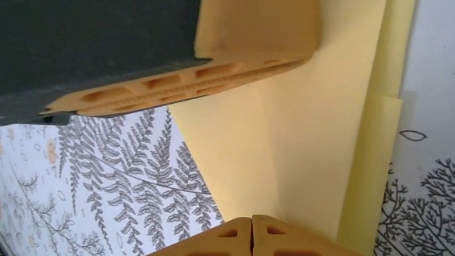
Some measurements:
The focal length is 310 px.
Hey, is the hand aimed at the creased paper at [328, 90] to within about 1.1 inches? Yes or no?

no

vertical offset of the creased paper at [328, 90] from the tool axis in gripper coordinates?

It's 1.7 inches up.

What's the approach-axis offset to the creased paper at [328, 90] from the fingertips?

0.4 inches more.

